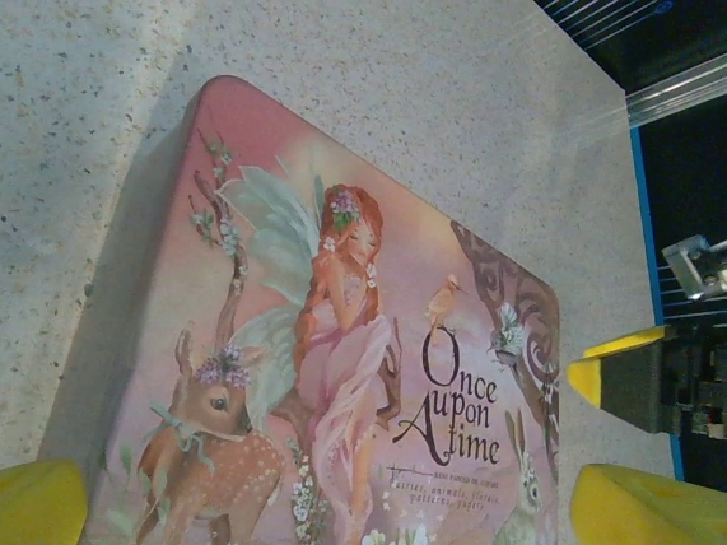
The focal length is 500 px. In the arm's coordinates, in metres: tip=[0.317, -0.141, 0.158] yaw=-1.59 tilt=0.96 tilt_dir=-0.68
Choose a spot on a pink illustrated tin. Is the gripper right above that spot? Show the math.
Pink illustrated tin: pixel (331, 345)
Spot straight below the gripper: (184, 464)
Offset right in the picture: about 0.054 m
Offset up in the picture: about 0.039 m
Picture right, in the arm's axes = (cos(yaw), sin(yaw)) = (cos(-1.59), sin(-1.59)) = (-0.019, -1.000)
Picture up, in the arm's axes = (-sin(yaw), cos(yaw)) = (1.000, -0.019)
Move = offset right * picture right + offset up * picture up = 0.054 * (-0.019, -1.000) + 0.039 * (1.000, -0.019) = (0.038, -0.055) m
Target = tip + move = (0.317, -0.141) + (0.038, -0.055) = (0.355, -0.196) m
Distance to move = sqrt(0.038^2 + (-0.055)^2) = 0.067 m
Lined up (within 0.02 m)? 0.067 >= 0.02, so no
